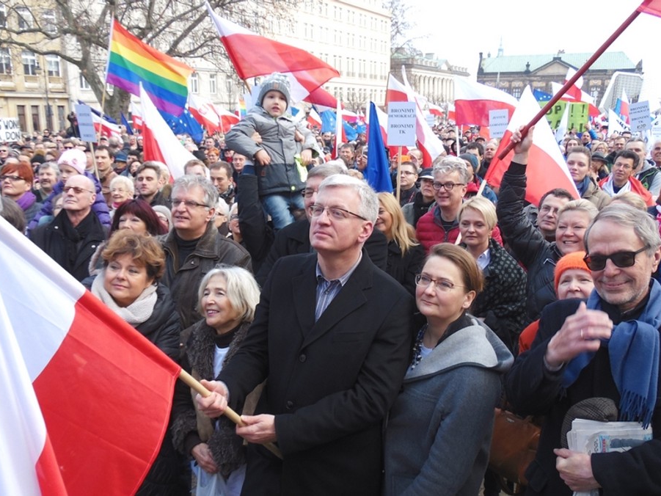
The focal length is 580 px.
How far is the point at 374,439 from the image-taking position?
236 centimetres

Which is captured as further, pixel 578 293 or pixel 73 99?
pixel 73 99

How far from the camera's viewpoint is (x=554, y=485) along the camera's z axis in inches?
79.9

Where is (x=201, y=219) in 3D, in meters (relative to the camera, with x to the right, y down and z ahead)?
(-0.82, -0.18, 3.68)

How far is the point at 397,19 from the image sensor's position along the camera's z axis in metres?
75.5

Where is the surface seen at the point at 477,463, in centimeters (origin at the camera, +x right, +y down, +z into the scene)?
(59, 86, 233)

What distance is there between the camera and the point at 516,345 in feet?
11.6

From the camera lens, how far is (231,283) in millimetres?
2882

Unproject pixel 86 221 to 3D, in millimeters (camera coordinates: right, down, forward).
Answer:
(-1732, -185, 4107)

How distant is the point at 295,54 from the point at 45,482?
18.7 feet

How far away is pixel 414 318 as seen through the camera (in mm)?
2434

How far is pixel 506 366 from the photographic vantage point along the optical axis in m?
2.26

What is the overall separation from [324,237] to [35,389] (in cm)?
114

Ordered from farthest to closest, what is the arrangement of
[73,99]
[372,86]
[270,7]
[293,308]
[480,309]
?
[372,86] > [73,99] > [270,7] > [480,309] > [293,308]

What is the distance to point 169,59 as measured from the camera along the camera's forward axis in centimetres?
825

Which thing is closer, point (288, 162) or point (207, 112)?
point (288, 162)

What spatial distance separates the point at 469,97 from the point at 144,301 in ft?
25.6

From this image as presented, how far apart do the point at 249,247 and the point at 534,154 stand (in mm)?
2743

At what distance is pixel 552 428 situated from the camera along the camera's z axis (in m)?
2.06

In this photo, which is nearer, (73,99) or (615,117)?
(615,117)

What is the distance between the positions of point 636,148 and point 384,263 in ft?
19.0

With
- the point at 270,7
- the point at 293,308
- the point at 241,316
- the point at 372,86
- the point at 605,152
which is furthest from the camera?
the point at 372,86

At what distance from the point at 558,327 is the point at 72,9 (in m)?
38.9
